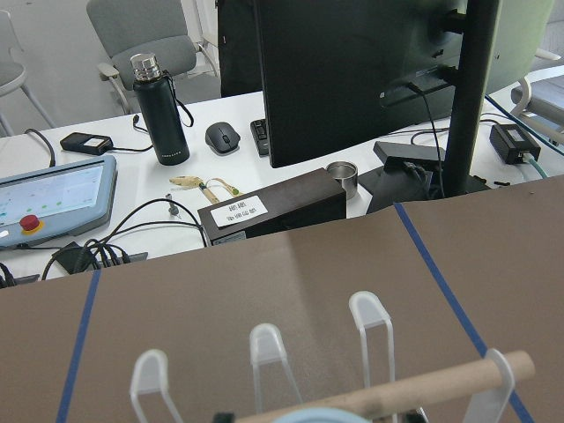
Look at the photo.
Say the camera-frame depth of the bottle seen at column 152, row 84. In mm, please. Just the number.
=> 779
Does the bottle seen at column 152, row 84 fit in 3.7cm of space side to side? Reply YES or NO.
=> NO.
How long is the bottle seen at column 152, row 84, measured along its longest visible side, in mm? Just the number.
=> 230
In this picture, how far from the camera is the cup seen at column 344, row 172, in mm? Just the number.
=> 729
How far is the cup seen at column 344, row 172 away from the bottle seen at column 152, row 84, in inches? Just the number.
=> 15.8
